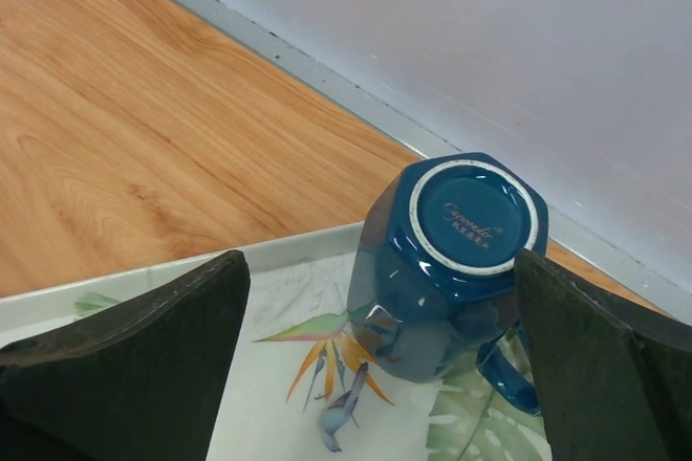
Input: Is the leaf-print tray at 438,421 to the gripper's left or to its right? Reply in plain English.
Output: Measured against the claw, the leaf-print tray at 438,421 lies right.
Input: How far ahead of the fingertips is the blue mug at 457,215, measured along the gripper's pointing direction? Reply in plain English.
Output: Moving straight along its axis, the tool tip reaches the level of the blue mug at 457,215 after 18 millimeters.
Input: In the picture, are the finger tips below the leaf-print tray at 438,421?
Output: No.
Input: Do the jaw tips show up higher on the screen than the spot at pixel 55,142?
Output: No.
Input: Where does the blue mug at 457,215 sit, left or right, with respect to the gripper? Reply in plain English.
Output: The side of the gripper that the blue mug at 457,215 is on is the right.
